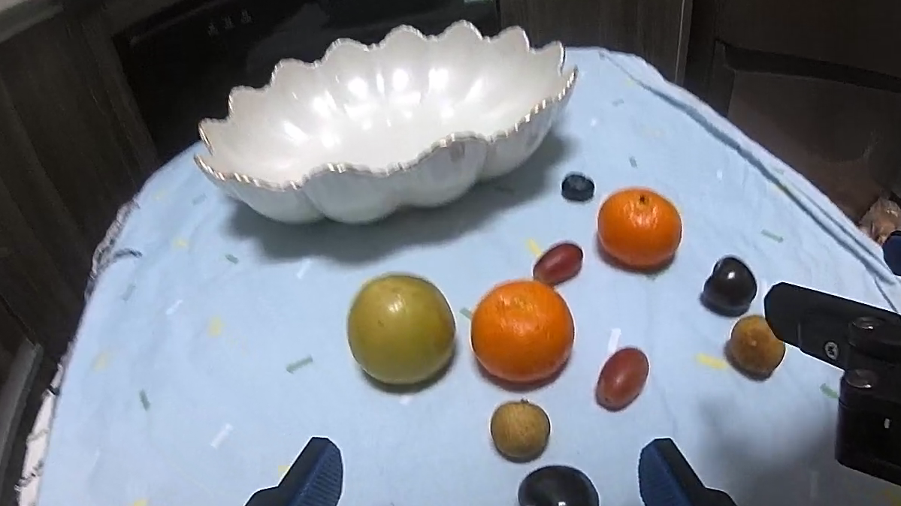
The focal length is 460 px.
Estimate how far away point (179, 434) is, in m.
0.191
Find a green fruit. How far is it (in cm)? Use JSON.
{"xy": [400, 329], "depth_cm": 18.2}
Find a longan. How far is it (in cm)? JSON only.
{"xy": [518, 428], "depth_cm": 16.7}
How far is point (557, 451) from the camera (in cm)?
17.7
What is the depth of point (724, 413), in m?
0.179
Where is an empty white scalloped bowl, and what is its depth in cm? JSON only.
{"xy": [381, 125], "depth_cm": 37.5}
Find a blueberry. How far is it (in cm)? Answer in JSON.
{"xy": [578, 187], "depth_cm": 28.1}
